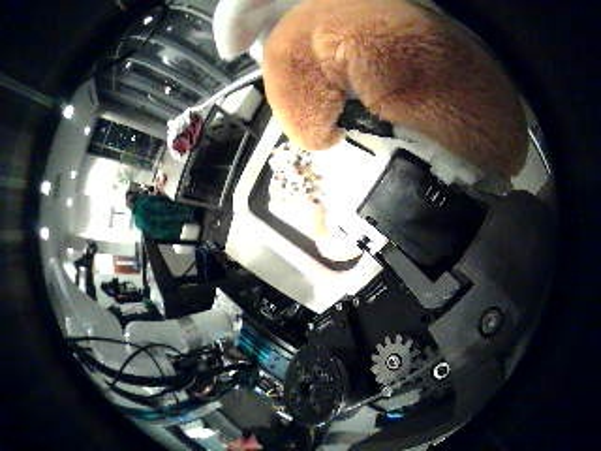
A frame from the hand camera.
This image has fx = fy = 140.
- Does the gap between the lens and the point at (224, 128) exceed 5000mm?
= no
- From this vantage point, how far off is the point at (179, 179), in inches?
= 38.6
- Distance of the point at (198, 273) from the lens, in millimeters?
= 1189
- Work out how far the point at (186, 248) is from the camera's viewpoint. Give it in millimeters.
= 1655
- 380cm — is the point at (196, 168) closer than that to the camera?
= yes
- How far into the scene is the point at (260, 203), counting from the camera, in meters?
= 0.382
